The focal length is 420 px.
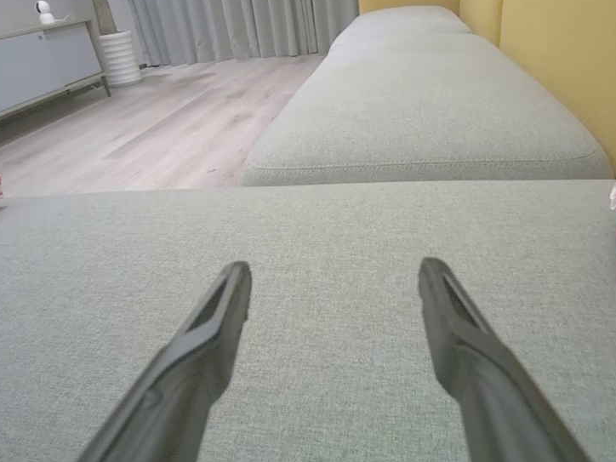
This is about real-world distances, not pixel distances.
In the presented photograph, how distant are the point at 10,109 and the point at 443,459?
2700mm

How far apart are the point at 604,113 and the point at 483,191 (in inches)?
15.56

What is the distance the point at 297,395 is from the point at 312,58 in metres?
3.52

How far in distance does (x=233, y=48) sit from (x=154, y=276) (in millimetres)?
3835

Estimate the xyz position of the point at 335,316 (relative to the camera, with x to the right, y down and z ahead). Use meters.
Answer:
(0.018, 0.055, 0.264)

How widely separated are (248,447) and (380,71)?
2.907 feet

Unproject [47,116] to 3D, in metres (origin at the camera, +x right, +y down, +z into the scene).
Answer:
(-1.633, -0.720, 2.695)

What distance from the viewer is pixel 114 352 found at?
266 millimetres

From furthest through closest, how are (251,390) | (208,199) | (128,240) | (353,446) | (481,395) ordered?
(208,199)
(128,240)
(251,390)
(353,446)
(481,395)

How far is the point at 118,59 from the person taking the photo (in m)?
3.13

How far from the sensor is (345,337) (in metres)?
0.25

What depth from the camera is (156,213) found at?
0.44 meters

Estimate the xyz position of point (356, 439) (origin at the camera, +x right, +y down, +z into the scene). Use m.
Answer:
(0.023, 0.101, 0.198)

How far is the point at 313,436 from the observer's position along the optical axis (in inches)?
7.98

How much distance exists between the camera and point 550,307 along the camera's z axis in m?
0.25

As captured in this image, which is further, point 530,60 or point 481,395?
point 530,60

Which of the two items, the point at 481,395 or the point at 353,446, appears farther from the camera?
the point at 353,446

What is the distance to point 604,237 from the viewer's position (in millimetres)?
308

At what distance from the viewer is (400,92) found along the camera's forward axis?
76.4 cm

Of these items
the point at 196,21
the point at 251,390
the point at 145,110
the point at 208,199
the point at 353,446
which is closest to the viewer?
the point at 353,446

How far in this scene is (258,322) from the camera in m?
0.27

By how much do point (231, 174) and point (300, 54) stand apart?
2520 mm

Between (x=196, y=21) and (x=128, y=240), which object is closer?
(x=128, y=240)
